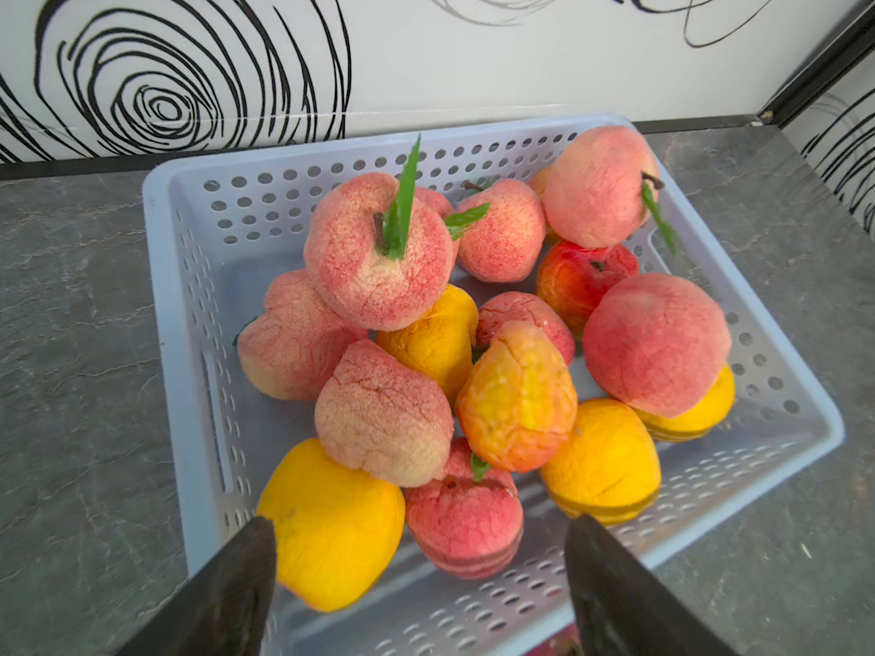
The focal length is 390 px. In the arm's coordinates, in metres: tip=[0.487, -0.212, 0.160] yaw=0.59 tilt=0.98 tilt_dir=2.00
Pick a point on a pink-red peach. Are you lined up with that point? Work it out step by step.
Pink-red peach: at (656, 330)
Going straight down, the gripper lands at: (374, 532)
Offset right in the picture ~ 0.135 m
Offset up in the picture ~ 0.084 m
Picture right, in the arm's axes = (cos(yaw), sin(yaw)) = (cos(0.59), sin(0.59)) = (0.831, 0.556)
Picture up, in the arm's axes = (-sin(yaw), cos(yaw)) = (-0.556, 0.831)
Move = offset right * picture right + offset up * picture up = 0.135 * (0.831, 0.556) + 0.084 * (-0.556, 0.831) = (0.065, 0.145) m
Target = tip + move = (0.487, -0.212) + (0.065, 0.145) = (0.552, -0.067) m
Distance to move = sqrt(0.065**2 + 0.145**2) = 0.159 m
Lined up (within 0.02 m)? 0.159 >= 0.02, so no
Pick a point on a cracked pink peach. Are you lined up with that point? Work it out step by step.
Cracked pink peach: at (382, 407)
Going straight down, the gripper lands at: (374, 532)
Offset right in the picture ~ -0.003 m
Offset up in the picture ~ 0.044 m
Picture right, in the arm's axes = (cos(yaw), sin(yaw)) = (cos(0.59), sin(0.59)) = (0.831, 0.556)
Picture up, in the arm's axes = (-sin(yaw), cos(yaw)) = (-0.556, 0.831)
Move = offset right * picture right + offset up * picture up = -0.003 * (0.831, 0.556) + 0.044 * (-0.556, 0.831) = (-0.027, 0.035) m
Target = tip + move = (0.487, -0.212) + (-0.027, 0.035) = (0.460, -0.177) m
Distance to move = sqrt((-0.027)**2 + 0.035**2) = 0.044 m
Lined up (within 0.02 m)? 0.044 >= 0.02, so no
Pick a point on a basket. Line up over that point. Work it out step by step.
Basket: at (227, 204)
Going straight down, the gripper lands at: (374, 532)
Offset right in the picture ~ -0.098 m
Offset up in the picture ~ 0.167 m
Picture right, in the arm's axes = (cos(yaw), sin(yaw)) = (cos(0.59), sin(0.59)) = (0.831, 0.556)
Picture up, in the arm's axes = (-sin(yaw), cos(yaw)) = (-0.556, 0.831)
Move = offset right * picture right + offset up * picture up = -0.098 * (0.831, 0.556) + 0.167 * (-0.556, 0.831) = (-0.174, 0.084) m
Target = tip + move = (0.487, -0.212) + (-0.174, 0.084) = (0.313, -0.128) m
Distance to move = sqrt((-0.174)**2 + 0.084**2) = 0.193 m
Lined up before the move (within 0.02 m)? 0.193 >= 0.02, so no
